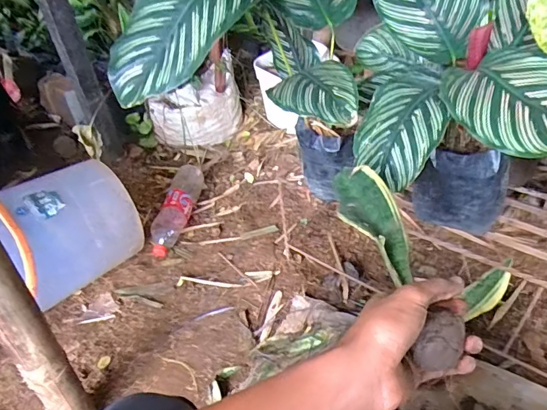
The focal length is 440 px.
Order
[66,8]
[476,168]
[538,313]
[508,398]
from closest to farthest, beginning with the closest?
1. [476,168]
2. [508,398]
3. [538,313]
4. [66,8]

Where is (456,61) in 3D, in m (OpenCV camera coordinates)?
(0.264, -0.207, 0.641)

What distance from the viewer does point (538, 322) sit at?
0.944 m

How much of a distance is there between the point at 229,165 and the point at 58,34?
0.600 metres

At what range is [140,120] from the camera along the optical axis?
1.525 metres

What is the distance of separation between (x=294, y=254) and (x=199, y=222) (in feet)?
1.048

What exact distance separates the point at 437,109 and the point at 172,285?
2.573 feet

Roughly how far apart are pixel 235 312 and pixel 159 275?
24.7cm

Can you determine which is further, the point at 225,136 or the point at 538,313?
the point at 225,136

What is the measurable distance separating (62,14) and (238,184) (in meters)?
0.639

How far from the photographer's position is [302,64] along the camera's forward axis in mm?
757

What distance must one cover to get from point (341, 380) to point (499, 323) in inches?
31.85

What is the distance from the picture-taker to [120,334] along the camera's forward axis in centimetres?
100.5

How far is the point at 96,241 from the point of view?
1001 mm

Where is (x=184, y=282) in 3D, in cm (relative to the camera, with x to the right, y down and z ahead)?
(-22.0, 19.1, 109.6)

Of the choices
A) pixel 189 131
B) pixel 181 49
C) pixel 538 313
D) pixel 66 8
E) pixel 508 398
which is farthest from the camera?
pixel 189 131

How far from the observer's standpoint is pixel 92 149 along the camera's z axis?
120.7 cm

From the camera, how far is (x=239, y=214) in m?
1.273

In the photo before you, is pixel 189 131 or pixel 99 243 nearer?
pixel 99 243

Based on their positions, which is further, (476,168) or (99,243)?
(99,243)

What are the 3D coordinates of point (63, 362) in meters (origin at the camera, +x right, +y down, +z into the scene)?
(-0.330, 0.249, 0.700)

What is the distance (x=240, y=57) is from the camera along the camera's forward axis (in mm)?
1738

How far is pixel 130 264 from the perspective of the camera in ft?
3.793
